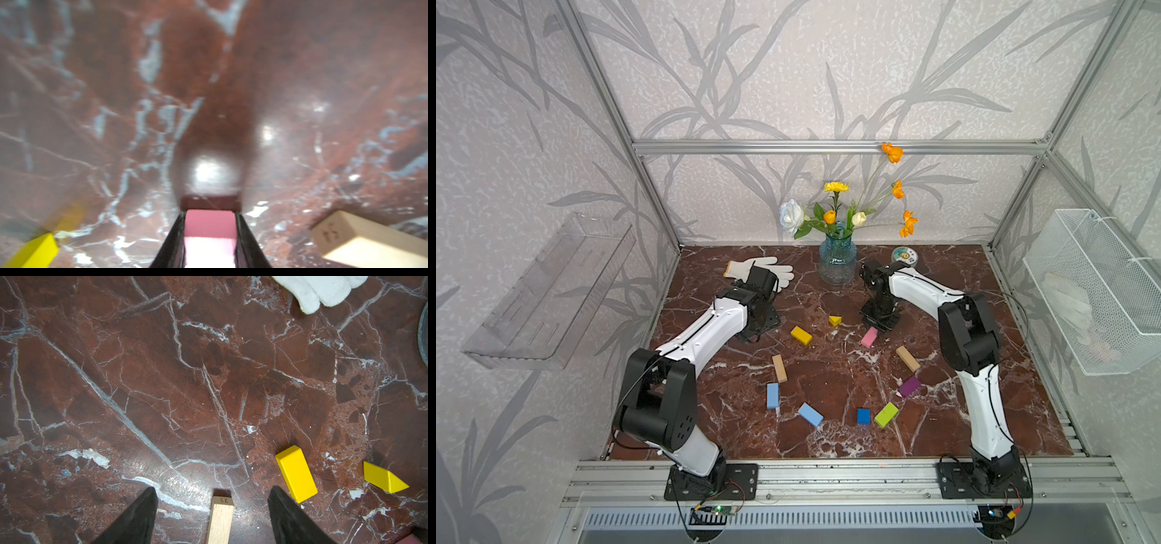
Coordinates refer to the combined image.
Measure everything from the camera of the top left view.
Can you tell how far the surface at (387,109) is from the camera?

About 6.1 centimetres.

